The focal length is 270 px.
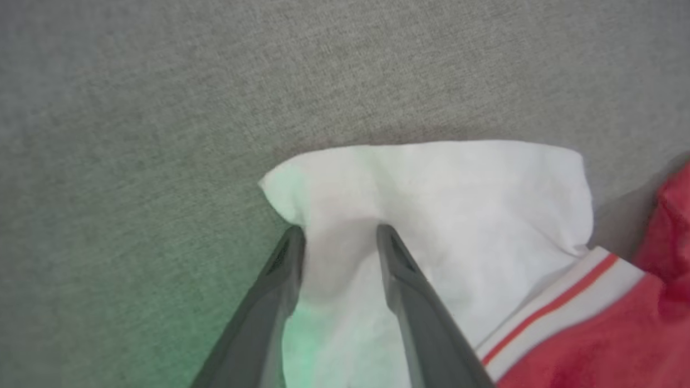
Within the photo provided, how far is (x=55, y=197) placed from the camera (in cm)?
9.7

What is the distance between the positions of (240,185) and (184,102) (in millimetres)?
39

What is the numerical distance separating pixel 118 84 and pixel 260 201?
7.0cm

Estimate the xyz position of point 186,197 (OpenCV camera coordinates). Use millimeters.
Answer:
(-61, 1, 105)

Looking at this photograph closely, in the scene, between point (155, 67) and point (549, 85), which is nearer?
point (155, 67)

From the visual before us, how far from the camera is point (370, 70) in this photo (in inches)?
4.61

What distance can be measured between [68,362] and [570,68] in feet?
0.871

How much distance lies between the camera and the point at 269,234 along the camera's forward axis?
0.111 meters

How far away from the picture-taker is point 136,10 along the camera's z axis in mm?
100

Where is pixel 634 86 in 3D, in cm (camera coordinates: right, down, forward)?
(17.0, -6.3, 14.7)

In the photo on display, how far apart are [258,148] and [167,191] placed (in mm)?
38

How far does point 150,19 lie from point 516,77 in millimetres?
165

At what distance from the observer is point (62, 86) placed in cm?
9.6

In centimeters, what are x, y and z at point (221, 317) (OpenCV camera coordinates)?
(-4.9, 5.0, 10.9)

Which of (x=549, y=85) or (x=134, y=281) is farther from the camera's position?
(x=549, y=85)

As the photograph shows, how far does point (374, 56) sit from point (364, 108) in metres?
0.024

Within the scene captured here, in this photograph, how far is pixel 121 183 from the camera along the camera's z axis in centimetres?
10.1

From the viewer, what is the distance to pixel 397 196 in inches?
4.37

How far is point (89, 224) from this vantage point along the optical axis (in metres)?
0.099

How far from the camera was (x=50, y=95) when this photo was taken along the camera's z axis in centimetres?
9.5

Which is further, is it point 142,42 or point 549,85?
point 549,85
